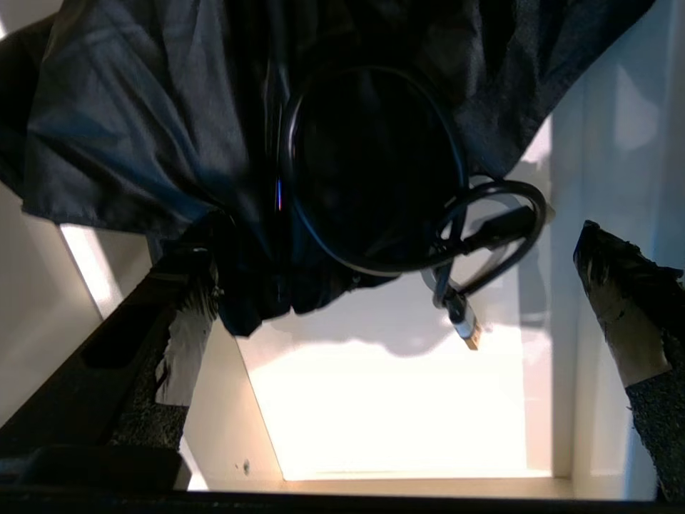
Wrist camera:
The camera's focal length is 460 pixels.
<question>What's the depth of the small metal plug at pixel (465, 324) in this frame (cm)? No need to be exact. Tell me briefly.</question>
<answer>21 cm, roughly.</answer>
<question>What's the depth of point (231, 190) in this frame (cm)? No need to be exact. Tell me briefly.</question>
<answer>11 cm, roughly.</answer>
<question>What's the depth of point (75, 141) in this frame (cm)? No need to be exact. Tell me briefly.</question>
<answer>11 cm, roughly.</answer>
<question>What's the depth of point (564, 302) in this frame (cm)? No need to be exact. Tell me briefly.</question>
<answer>21 cm, roughly.</answer>
